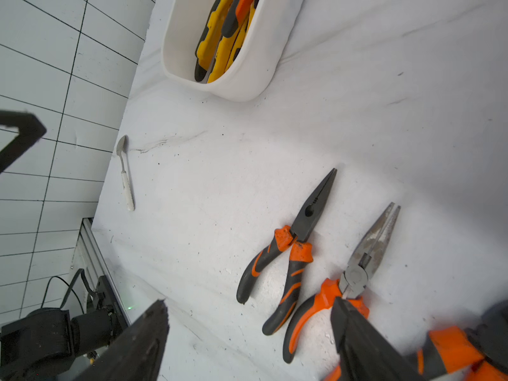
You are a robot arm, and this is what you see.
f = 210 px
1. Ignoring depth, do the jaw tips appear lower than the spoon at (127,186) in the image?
Yes.
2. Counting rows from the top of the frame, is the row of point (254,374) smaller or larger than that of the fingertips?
The row number is larger for point (254,374).
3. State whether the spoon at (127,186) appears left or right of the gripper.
Left, no doubt.
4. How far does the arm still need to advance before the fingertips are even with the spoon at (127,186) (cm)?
It's 33.1 centimeters.
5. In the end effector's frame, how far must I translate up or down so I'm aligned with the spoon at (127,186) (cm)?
You'd move 10.1 centimeters down.
